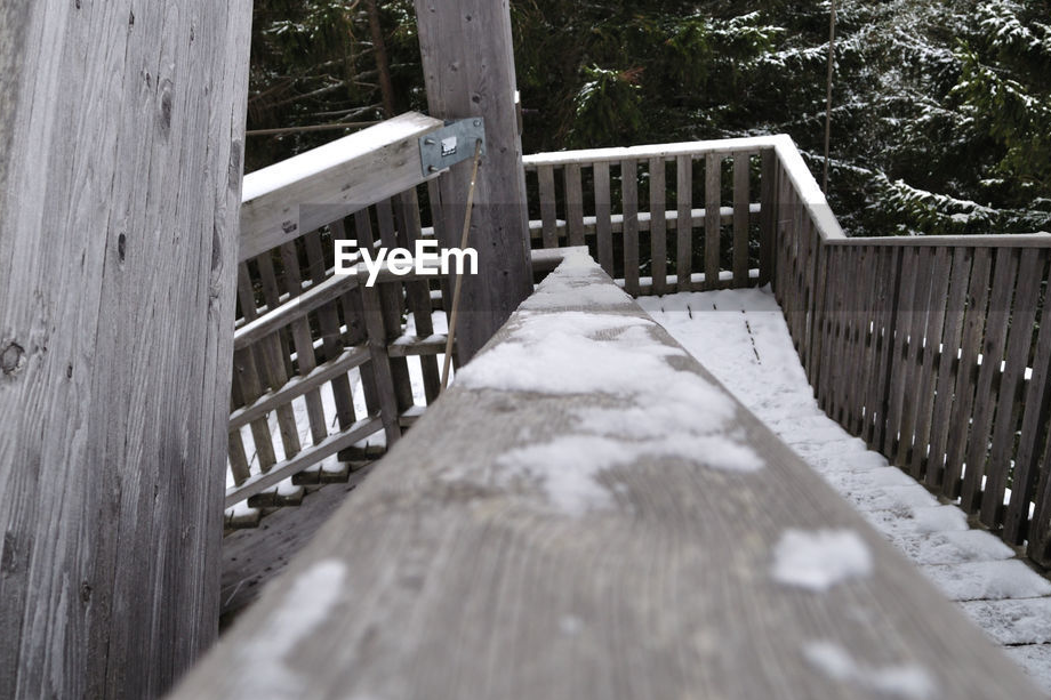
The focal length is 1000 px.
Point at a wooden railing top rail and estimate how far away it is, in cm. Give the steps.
Location: (330, 182)
Edge pixels: (240, 228), (441, 126)
Apparent size = sqrt((441 - 240)^2 + (228 - 126)^2) = 225 px
True size: about 65.5 cm
Depth = focal length * true size / apparent size = 1000 * 65.5 / 225 = 291.1 cm
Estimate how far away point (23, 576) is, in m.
1.277
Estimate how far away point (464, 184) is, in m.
3.666
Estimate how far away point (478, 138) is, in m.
3.579
